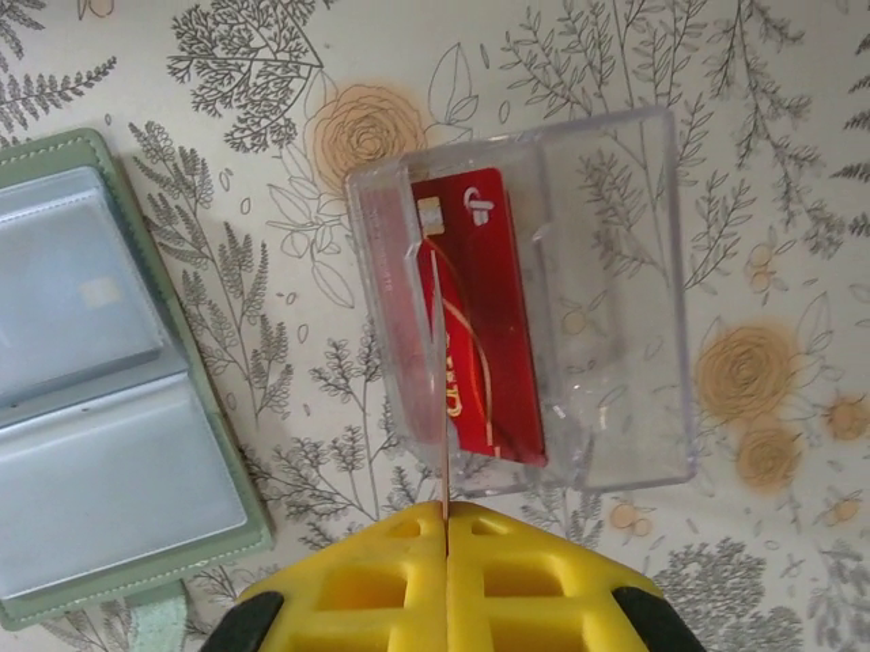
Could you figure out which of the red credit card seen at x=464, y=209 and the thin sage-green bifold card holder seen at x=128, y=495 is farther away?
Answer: thin sage-green bifold card holder
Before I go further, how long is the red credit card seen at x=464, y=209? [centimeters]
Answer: 8.8
